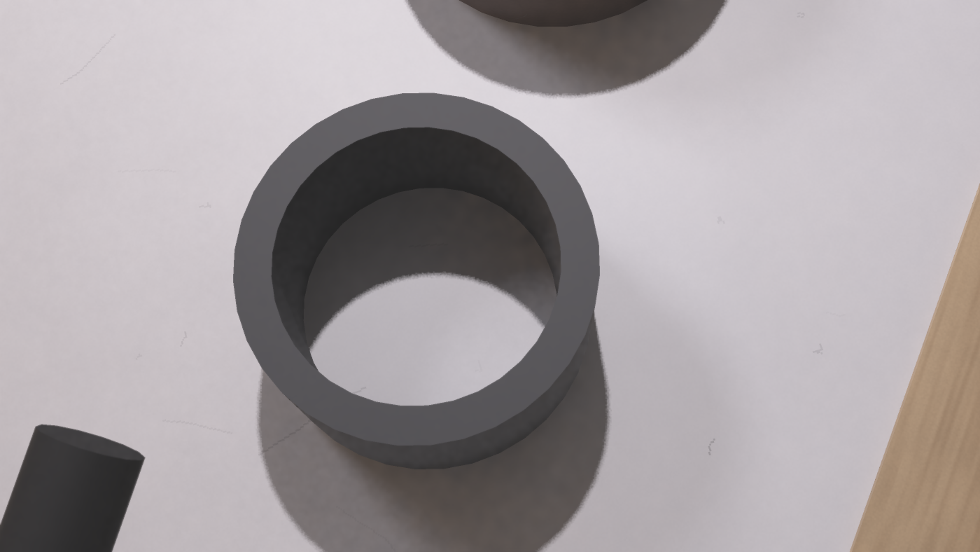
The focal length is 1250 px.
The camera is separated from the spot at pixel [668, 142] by 38.4cm.
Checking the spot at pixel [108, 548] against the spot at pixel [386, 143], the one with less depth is the spot at pixel [108, 548].
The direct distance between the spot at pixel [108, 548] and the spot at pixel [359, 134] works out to 13.5cm.
